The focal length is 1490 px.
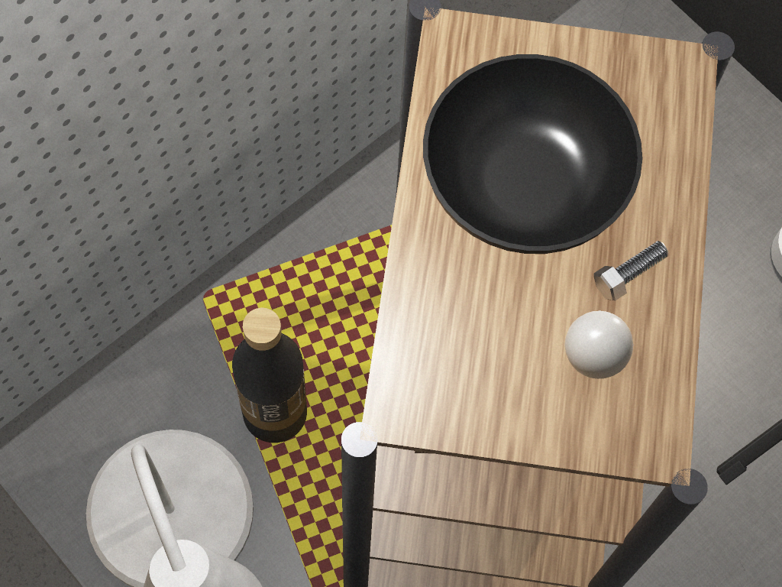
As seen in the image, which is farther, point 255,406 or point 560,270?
point 255,406

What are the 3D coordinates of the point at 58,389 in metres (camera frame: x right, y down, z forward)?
(-0.515, 0.148, 2.312)

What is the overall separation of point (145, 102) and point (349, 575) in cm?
82.8

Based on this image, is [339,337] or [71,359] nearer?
[339,337]

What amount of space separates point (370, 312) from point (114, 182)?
2.075 feet

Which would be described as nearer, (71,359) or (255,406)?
(255,406)

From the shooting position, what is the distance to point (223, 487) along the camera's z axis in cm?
134.8

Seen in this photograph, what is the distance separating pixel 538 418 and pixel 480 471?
16.5cm

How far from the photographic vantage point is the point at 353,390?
1.403m

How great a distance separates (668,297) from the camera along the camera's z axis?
0.911 metres

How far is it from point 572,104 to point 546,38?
0.208 ft

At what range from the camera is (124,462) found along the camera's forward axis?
4.444 ft

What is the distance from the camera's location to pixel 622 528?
1023 millimetres

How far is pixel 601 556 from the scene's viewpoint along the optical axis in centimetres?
118.0

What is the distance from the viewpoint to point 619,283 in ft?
2.930

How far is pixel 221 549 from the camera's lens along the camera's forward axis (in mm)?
1328

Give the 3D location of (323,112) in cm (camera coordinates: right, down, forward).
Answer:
(-10.2, -27.2, 224.9)
